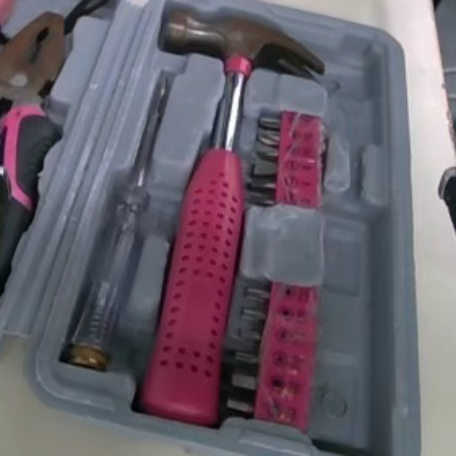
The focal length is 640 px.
How wide is the hammer handle near (179, 388), so I know how far to open the claw? Tell me briefly.

Roughly 2.2 cm.

What distance separates the screwdriver near (90, 348) from the hammer handle near (179, 388)? Tell me briefly.

Somewhere around 3.0 cm.

What distance is the hammer handle near (179, 388) from the camera at? Tell me briefly.

Depth: 19.0 cm.

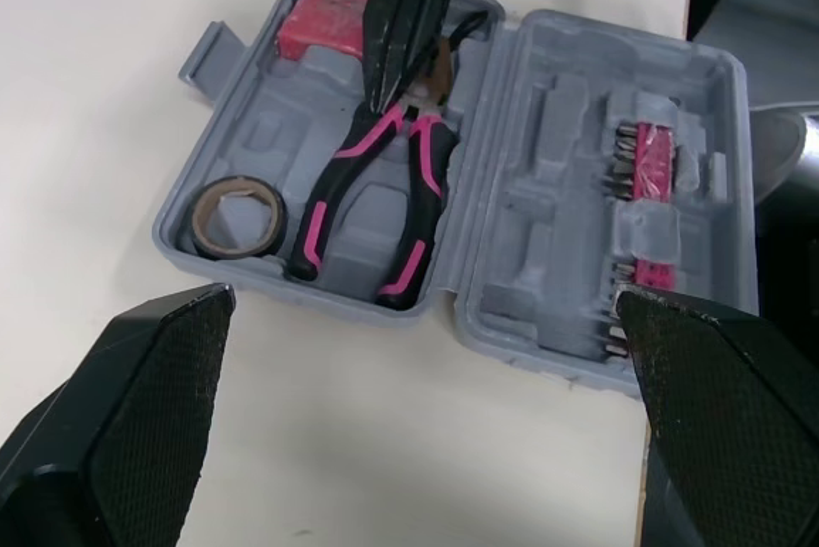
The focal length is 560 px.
How wide is the tape roll near (229, 188), so I know how far to open the claw? Tell me briefly.

Roughly 4.1 cm.

What distance separates the tool case near (532, 235) from the tape roll near (229, 188)? Tell me briefly.

Somewhere around 13.6 cm.

What distance is the tool case near (532, 235) from the camera at? Tell me briefly.

Depth: 24.7 cm.

